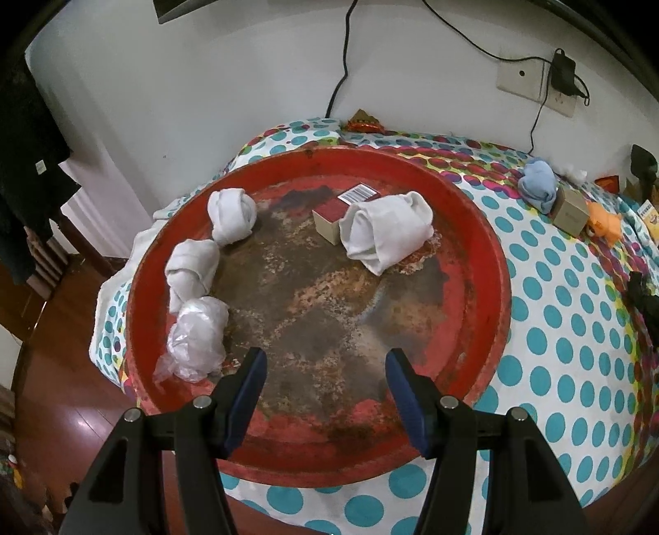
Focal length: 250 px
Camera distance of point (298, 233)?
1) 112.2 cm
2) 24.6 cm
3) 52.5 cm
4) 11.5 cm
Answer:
2
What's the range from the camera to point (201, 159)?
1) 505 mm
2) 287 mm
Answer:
1
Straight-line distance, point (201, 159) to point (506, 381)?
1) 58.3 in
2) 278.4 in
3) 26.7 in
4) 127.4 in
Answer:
3
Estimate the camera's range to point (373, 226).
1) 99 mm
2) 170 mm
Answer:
2
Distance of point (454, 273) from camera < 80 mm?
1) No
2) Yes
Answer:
1
